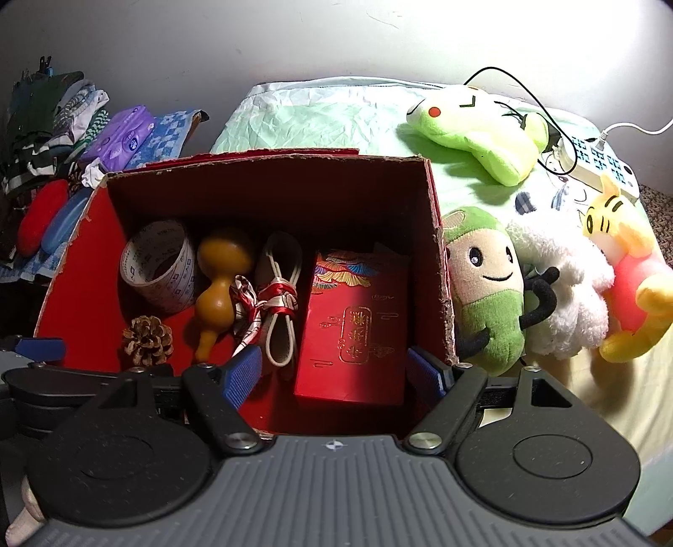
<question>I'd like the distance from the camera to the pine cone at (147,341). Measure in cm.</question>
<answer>24.8 cm.</answer>
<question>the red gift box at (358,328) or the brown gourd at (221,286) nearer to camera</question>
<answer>The red gift box.</answer>
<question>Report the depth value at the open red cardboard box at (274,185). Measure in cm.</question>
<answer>24.8 cm.</answer>
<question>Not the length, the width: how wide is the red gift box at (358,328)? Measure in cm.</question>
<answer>8.0 cm.</answer>
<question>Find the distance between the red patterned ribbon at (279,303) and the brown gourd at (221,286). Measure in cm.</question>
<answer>6.6 cm.</answer>
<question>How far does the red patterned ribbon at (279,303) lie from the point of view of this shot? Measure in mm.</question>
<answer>253 mm.</answer>
